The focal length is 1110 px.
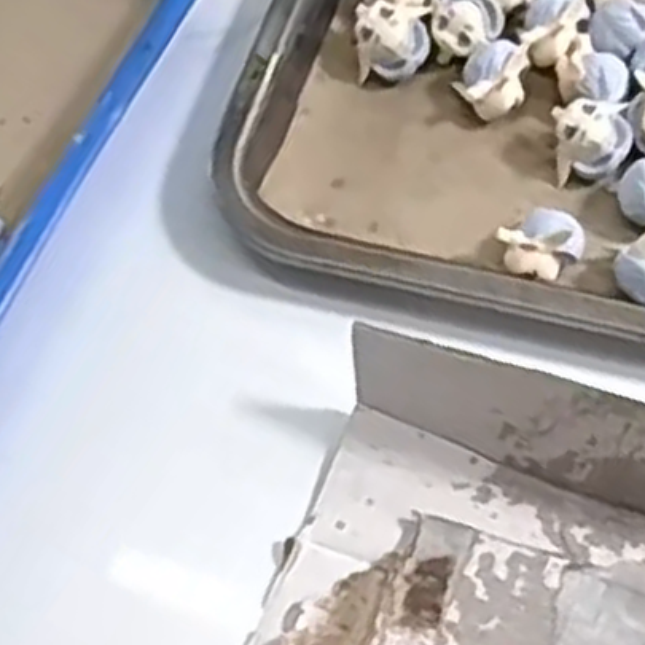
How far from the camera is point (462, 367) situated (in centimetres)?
33.0

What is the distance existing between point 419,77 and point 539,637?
0.704ft

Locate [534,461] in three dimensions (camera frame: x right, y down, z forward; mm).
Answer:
(66, 43, 341)

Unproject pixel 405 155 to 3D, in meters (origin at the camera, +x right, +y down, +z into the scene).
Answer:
(0.031, -0.060, 0.416)

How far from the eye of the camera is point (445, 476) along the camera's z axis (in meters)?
0.352

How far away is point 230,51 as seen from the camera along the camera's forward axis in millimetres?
453

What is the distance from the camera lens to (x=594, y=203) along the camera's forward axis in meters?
0.396

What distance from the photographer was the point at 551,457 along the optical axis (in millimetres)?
336

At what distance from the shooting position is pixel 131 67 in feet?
1.388

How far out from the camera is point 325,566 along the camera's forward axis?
34.7cm

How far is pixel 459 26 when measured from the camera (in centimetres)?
41.4

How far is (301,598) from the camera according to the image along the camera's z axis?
0.342m

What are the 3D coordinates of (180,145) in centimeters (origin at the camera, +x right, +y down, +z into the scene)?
(-5.0, -6.4, 43.6)
